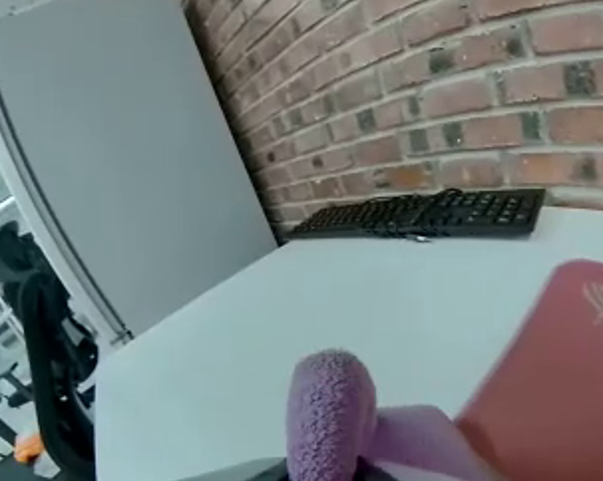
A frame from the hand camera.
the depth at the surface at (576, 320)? 16.3 cm
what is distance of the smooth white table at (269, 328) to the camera 32.0 cm
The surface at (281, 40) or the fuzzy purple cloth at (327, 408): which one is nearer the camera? The fuzzy purple cloth at (327, 408)
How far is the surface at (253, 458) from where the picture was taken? 16.5 cm
